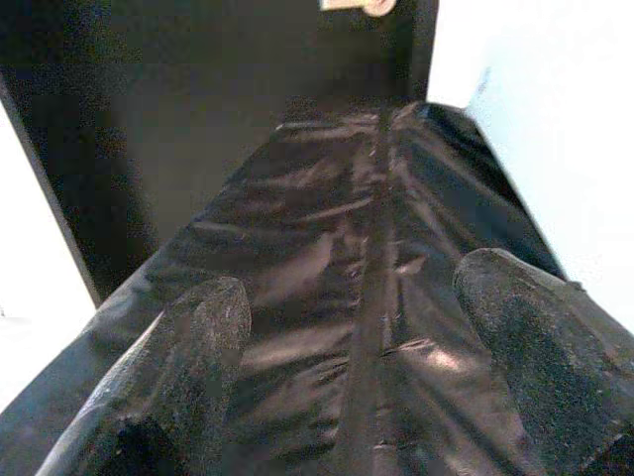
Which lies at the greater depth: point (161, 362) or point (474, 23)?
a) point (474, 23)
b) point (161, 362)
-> a
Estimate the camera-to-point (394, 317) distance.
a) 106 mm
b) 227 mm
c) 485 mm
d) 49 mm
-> b
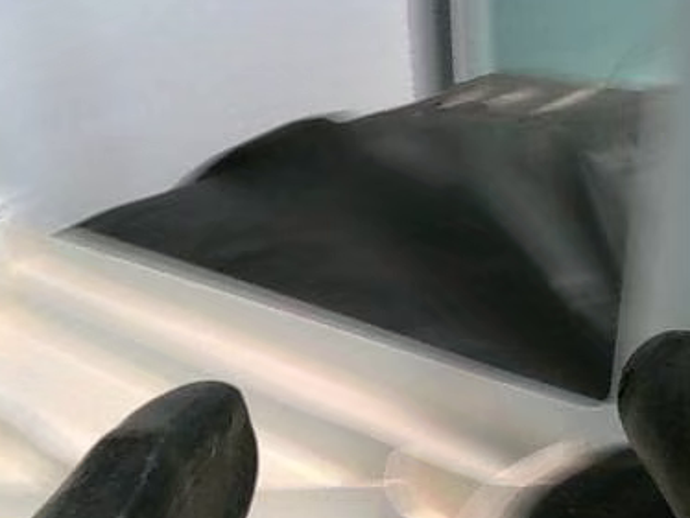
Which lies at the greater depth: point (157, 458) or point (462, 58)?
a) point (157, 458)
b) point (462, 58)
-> b
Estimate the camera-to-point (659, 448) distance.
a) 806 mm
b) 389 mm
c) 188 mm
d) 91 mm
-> d
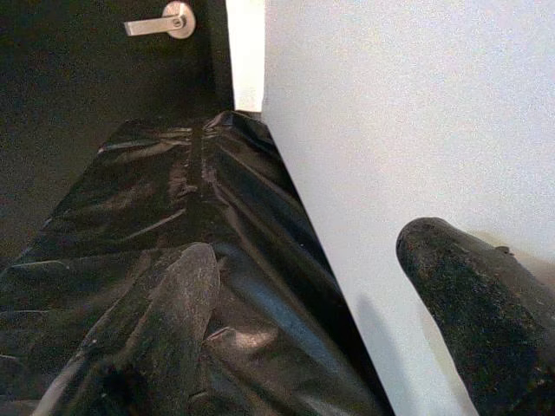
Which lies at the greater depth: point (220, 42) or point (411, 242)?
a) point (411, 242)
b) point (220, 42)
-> b
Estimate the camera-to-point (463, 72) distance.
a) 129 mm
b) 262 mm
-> a
